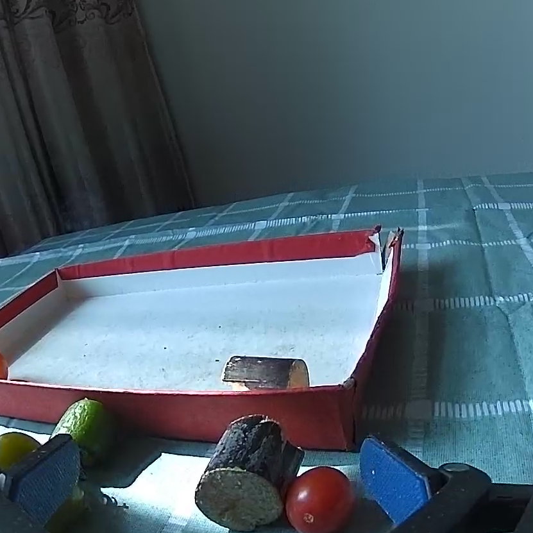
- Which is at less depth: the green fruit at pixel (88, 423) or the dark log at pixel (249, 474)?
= dark log
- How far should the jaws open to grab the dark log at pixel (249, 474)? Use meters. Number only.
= 0.03
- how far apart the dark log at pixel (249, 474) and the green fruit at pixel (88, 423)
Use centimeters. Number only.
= 9
